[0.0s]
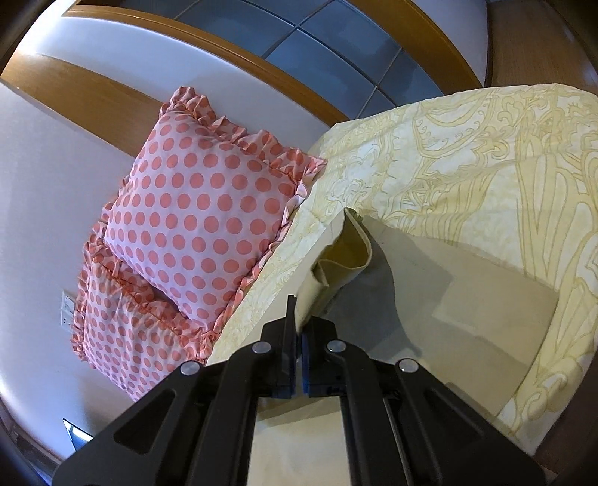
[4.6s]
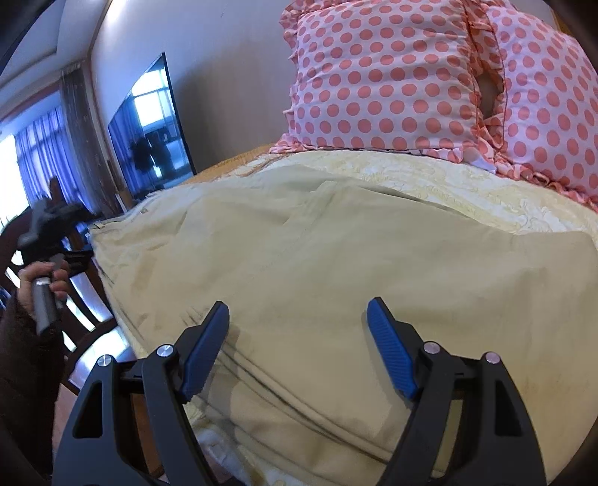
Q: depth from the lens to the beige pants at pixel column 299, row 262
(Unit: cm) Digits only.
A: 16.4
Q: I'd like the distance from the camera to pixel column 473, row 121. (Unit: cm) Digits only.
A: 28.2
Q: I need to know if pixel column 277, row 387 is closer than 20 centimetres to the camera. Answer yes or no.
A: Yes.
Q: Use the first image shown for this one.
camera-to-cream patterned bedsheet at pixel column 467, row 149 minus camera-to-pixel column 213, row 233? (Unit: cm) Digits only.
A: -25.8
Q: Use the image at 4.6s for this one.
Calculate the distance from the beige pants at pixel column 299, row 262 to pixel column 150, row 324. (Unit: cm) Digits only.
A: 12.3
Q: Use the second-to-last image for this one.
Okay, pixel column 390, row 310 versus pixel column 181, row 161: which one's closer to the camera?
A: pixel column 390, row 310
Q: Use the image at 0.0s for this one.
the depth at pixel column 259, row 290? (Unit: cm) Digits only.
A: 36.0
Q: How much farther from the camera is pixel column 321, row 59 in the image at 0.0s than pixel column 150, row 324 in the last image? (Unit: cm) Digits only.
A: 70.6
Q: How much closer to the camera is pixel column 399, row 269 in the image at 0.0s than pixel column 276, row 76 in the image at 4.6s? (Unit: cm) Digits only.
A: 43.1
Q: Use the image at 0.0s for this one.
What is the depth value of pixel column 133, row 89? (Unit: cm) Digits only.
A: 40.8
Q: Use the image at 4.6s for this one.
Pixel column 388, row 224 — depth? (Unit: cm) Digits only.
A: 17.9
